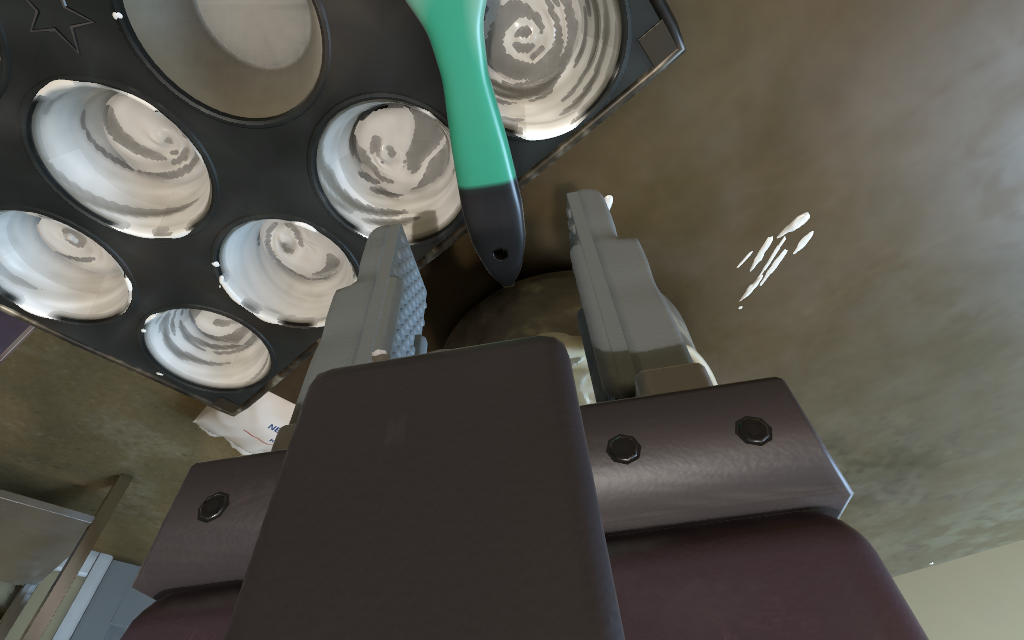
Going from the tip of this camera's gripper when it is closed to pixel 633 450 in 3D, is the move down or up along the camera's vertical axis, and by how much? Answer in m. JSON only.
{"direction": "down", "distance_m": 0.042}

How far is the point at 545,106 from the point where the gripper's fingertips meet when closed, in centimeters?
6.8

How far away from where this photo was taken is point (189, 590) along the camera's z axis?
6.6 cm

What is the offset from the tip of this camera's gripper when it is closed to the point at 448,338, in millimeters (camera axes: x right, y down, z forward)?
(-29, 34, 120)

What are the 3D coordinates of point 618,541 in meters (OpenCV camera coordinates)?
(0.013, 0.027, 0.060)

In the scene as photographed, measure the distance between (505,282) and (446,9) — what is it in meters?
0.10

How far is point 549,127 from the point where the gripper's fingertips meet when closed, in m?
0.06

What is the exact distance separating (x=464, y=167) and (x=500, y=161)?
0.01m

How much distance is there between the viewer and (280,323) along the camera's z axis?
0.23 m

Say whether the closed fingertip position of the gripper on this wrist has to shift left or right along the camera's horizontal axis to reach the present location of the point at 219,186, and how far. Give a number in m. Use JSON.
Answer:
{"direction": "left", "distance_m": 0.106}

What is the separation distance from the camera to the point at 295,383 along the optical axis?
0.31 m

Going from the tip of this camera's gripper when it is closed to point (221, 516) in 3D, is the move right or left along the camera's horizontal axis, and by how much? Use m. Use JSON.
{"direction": "left", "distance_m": 0.036}

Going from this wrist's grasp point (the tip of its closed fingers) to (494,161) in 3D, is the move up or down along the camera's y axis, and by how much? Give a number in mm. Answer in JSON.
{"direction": "up", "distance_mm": 33}

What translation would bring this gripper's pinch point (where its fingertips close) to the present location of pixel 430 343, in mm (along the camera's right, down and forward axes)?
(-42, 38, 133)

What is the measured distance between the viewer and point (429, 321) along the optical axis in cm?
27.8

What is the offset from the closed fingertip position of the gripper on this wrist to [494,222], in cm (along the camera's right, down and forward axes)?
(0.0, -1.4, 3.5)

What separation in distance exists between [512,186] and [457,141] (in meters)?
0.03

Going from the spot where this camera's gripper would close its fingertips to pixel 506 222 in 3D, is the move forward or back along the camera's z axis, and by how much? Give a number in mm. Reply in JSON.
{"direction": "forward", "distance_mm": 35}

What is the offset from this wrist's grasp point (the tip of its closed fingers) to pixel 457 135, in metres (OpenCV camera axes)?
(-0.012, -0.040, 0.013)

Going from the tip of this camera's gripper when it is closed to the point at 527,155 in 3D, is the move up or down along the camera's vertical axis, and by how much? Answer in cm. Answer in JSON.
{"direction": "up", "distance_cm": 3.9}
